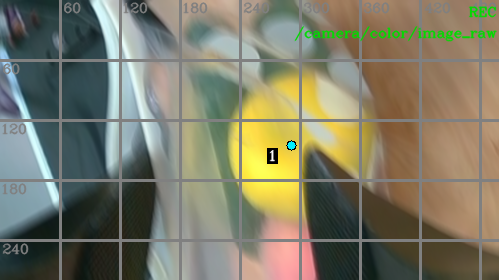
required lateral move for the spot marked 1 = Right
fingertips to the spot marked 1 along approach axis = 1.9 inches
